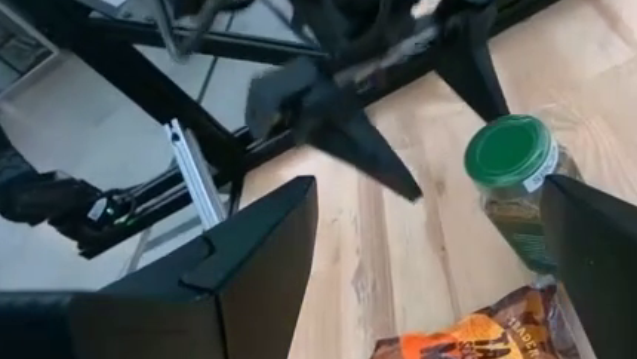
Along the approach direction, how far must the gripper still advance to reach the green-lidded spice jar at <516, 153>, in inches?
4.4 in

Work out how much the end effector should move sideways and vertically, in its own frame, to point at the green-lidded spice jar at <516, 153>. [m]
right 0.054 m, then down 0.044 m

